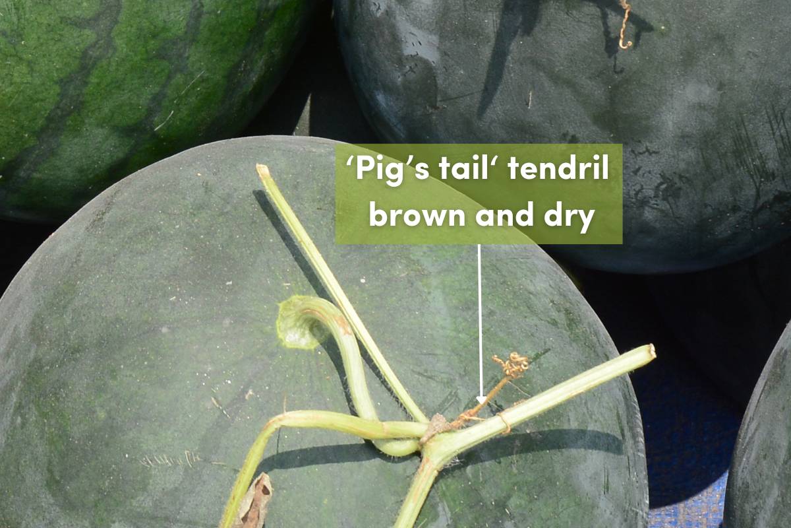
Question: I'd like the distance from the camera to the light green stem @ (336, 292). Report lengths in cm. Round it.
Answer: It's roughly 52cm from the lens.

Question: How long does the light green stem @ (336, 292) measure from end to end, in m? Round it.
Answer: I'd put the light green stem @ (336, 292) at 0.10m.

